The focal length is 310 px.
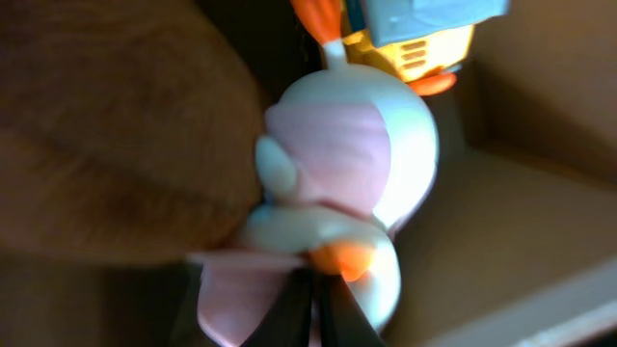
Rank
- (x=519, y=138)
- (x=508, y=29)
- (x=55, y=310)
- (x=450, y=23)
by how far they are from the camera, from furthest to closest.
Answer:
1. (x=519, y=138)
2. (x=508, y=29)
3. (x=55, y=310)
4. (x=450, y=23)

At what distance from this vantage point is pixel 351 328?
0.197ft

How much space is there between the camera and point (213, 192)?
74mm

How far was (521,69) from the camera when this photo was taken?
123 millimetres

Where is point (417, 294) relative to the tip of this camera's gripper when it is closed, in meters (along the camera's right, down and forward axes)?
(0.037, 0.007, 0.010)

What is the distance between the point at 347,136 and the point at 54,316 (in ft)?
0.341

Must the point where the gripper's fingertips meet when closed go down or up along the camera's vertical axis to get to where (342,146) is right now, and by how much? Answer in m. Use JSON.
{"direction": "up", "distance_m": 0.041}

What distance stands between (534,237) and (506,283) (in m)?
0.021

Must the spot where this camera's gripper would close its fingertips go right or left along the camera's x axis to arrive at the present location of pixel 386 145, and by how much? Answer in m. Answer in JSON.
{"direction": "right", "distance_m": 0.021}

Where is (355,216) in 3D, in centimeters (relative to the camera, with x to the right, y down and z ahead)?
(1.2, 1.2, 8.8)

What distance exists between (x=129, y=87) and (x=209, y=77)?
0.062 feet

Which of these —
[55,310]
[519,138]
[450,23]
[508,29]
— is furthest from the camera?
[519,138]

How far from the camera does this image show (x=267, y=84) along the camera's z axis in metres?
0.141

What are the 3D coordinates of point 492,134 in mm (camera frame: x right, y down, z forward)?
(93, -20, 159)

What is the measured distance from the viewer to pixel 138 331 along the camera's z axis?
124 millimetres

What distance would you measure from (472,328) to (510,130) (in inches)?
3.89

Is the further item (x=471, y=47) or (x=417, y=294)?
(x=471, y=47)

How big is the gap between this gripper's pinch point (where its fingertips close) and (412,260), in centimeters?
4.7

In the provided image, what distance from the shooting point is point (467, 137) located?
163mm

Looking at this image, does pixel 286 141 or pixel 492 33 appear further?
pixel 492 33

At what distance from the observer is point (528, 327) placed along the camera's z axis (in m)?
0.084

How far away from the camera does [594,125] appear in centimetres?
10.2

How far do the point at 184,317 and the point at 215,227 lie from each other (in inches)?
4.16

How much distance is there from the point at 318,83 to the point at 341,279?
0.054 meters

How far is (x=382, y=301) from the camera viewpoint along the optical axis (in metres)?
0.090

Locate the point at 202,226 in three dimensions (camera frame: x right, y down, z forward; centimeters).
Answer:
(-2.5, 1.2, 7.4)

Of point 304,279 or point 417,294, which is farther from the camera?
point 417,294
